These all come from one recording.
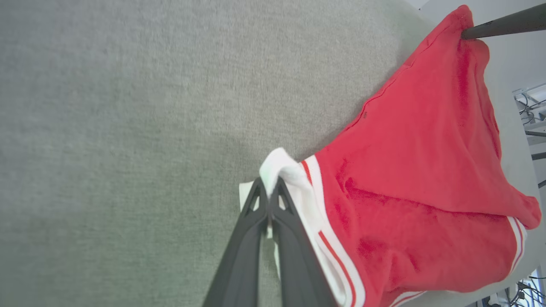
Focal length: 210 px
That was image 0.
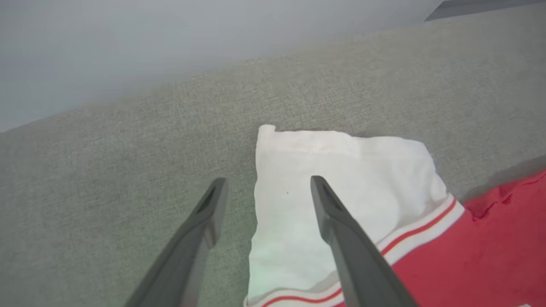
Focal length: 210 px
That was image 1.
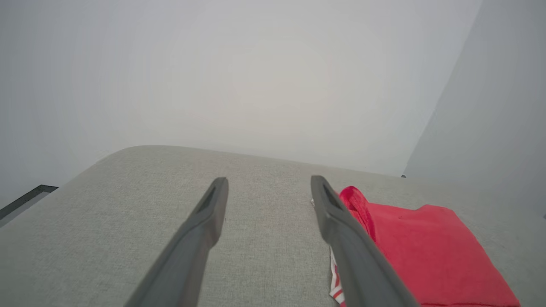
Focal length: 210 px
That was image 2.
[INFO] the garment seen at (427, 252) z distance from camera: 255 millimetres
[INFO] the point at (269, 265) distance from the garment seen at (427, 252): 199 millimetres
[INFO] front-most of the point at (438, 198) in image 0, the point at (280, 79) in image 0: the point at (280, 79) in image 0
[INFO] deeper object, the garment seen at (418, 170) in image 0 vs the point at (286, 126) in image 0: the garment seen at (418, 170) in image 0
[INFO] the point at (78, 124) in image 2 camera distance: 642 millimetres
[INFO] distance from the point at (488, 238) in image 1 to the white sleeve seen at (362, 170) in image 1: 117 millimetres
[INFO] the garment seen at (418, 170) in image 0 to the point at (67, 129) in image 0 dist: 289 millimetres
